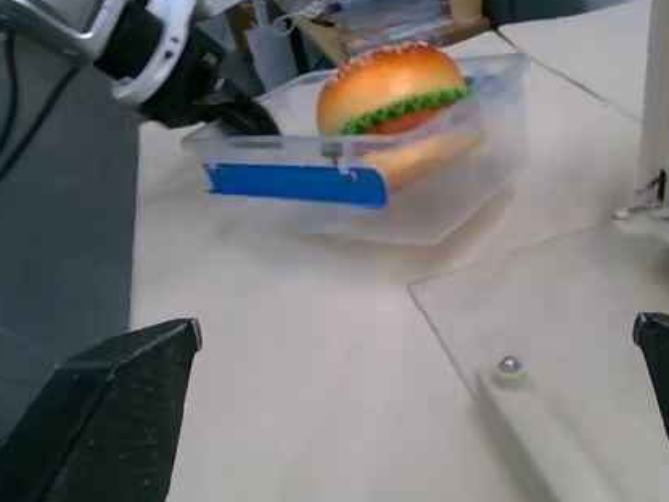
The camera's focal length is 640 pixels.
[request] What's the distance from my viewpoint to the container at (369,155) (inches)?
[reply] I'd say 13.2 inches.
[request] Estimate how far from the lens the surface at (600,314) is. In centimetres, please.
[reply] Around 30.7 centimetres.
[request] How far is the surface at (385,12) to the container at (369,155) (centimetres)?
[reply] It comes to 90.9 centimetres.
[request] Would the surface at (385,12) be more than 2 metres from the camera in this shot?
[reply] no
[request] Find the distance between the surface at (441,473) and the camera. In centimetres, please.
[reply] It's about 25.3 centimetres away.
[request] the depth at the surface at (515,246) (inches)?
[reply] It's 14.6 inches away.
